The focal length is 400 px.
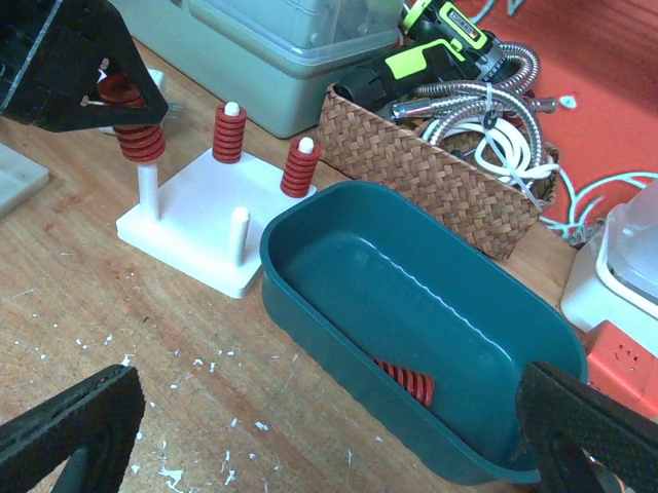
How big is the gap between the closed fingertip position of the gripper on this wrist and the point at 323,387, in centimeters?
21.2

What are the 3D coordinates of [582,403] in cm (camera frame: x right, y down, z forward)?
(4.6, 2.9, 7.1)

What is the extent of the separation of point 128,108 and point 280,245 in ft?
0.481

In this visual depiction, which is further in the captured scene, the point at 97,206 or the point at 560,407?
the point at 97,206

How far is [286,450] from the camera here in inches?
10.17

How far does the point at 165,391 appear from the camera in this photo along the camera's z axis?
262mm

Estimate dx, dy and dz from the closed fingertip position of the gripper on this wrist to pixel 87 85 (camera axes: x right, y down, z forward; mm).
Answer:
(-112, -108, 90)

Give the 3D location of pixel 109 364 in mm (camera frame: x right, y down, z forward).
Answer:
(-144, 80, 264)

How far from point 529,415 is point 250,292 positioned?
267 millimetres

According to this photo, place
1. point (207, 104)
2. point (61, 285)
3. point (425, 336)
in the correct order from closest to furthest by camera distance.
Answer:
1. point (61, 285)
2. point (425, 336)
3. point (207, 104)

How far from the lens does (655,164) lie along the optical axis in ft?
1.526

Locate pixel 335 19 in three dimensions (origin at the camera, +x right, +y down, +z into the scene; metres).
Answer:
(0.010, -0.230, 0.404)

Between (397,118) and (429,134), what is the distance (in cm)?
4.2

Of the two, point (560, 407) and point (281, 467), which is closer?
point (560, 407)

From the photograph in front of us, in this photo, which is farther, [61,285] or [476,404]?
[476,404]

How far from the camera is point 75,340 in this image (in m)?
0.268

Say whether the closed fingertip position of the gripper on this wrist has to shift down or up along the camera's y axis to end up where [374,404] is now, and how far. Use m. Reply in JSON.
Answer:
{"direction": "down", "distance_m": 0.075}

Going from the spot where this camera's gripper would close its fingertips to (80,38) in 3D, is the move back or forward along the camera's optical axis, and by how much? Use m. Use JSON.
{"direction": "forward", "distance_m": 0.074}

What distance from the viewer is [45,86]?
0.166 m

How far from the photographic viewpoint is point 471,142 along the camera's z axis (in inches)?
18.43

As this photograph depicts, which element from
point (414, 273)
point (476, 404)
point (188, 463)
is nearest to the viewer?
point (188, 463)

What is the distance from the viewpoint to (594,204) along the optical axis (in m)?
0.519

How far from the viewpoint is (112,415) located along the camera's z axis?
84 millimetres

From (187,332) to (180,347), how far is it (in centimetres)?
1.3

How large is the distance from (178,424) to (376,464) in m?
0.133

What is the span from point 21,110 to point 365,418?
26.9 centimetres

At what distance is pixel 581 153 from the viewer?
19.85 inches
